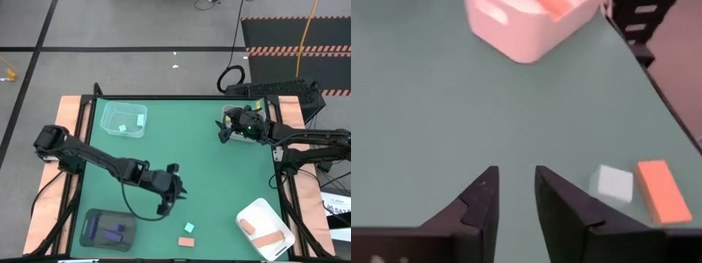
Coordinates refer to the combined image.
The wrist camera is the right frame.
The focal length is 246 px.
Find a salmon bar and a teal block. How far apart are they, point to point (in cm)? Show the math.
Salmon bar: at (663, 191), depth: about 23.5 cm
Teal block: at (612, 184), depth: about 22.4 cm
Gap in the image plane: about 5.6 cm
Depth gap = 23.5 - 22.4 = 1.1 cm
Total distance = sqrt(gap in the image plane^2 + depth gap^2) = sqrt(5.6^2 + 1.1^2) = 5.7 cm
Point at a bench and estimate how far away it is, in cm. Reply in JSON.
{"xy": [385, 129], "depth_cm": 28.1}
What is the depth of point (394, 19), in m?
0.380
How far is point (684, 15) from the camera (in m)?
1.910
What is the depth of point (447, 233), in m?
0.035
